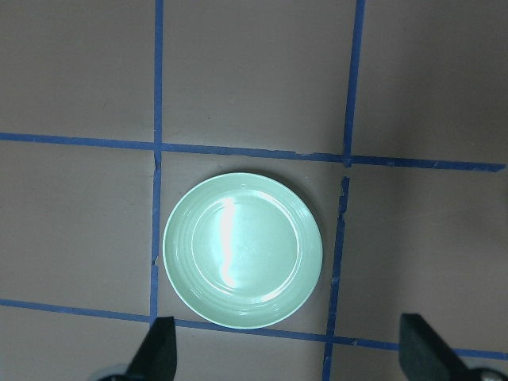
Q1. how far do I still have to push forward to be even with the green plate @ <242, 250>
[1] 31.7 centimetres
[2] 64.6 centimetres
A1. [1]

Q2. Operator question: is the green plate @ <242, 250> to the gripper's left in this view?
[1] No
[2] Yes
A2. [2]

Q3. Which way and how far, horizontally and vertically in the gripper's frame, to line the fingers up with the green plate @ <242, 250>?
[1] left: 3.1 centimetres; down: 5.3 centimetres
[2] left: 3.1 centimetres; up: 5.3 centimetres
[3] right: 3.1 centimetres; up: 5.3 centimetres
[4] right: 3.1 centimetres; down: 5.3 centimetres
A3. [1]

